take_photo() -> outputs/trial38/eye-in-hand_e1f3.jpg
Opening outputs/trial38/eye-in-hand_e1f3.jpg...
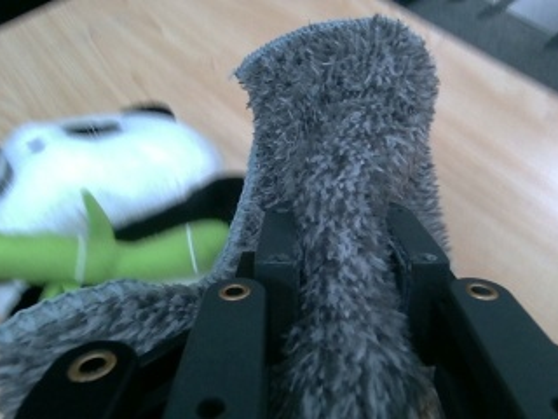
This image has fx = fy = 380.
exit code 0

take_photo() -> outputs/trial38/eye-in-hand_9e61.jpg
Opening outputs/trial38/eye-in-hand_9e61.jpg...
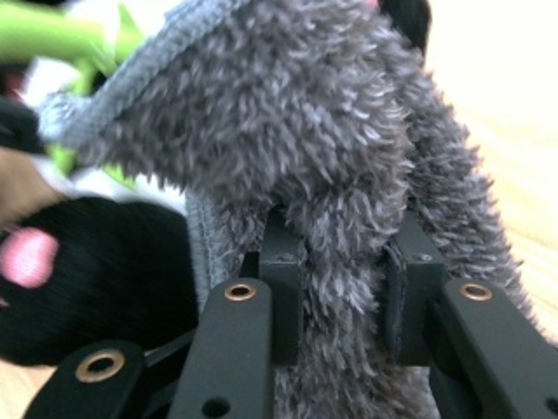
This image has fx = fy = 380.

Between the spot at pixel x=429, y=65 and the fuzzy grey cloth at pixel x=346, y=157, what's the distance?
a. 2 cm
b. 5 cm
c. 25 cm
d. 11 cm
c. 25 cm
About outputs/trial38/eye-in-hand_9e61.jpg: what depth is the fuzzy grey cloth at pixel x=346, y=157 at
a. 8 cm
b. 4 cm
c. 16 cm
a. 8 cm
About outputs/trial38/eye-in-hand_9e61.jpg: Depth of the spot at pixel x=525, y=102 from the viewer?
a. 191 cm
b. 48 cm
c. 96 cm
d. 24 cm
d. 24 cm
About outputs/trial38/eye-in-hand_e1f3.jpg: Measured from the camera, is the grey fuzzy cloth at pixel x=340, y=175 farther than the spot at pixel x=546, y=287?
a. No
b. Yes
a. No
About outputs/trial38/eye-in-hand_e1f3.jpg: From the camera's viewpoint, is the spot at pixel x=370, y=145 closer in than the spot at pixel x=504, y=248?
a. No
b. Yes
b. Yes
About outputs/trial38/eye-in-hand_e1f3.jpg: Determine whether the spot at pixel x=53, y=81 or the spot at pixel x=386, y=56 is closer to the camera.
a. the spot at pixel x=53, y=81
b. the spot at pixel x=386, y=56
b. the spot at pixel x=386, y=56
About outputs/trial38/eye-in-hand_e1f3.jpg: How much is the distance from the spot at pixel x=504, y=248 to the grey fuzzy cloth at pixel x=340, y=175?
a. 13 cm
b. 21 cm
b. 21 cm
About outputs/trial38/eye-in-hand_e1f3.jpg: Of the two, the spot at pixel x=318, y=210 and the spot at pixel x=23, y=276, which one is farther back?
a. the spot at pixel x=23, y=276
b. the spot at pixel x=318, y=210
a. the spot at pixel x=23, y=276
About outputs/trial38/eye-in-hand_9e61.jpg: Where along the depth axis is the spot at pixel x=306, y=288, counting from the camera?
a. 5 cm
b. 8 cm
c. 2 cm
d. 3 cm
b. 8 cm
